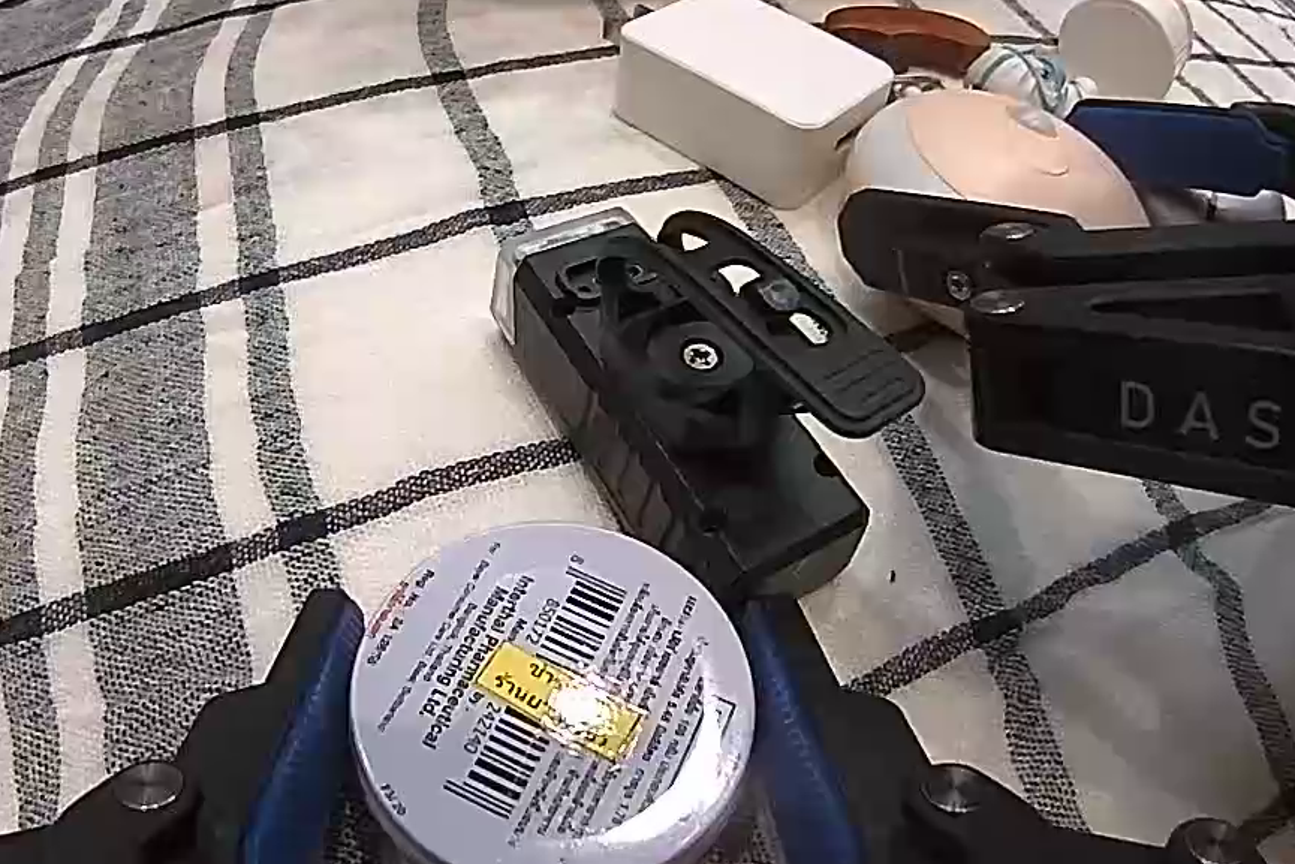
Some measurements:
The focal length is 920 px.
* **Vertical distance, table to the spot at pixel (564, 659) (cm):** 2
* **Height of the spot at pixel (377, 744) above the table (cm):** 2
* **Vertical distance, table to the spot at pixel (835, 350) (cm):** 5
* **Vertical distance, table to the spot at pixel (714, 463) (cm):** 2
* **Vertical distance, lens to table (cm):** 12
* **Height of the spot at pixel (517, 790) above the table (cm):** 2
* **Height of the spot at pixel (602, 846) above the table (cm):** 2
